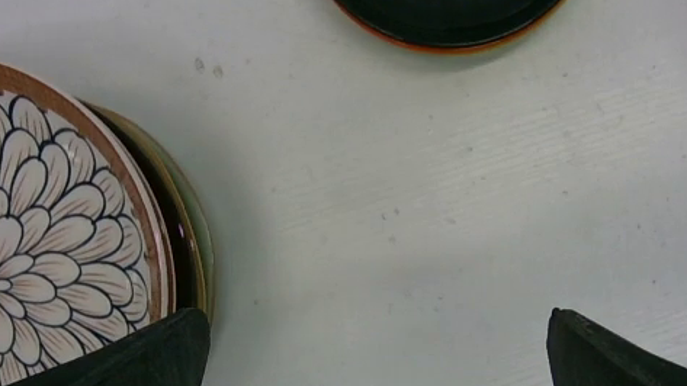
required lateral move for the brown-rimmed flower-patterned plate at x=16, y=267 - left
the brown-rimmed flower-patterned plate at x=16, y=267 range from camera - 0.28 meters
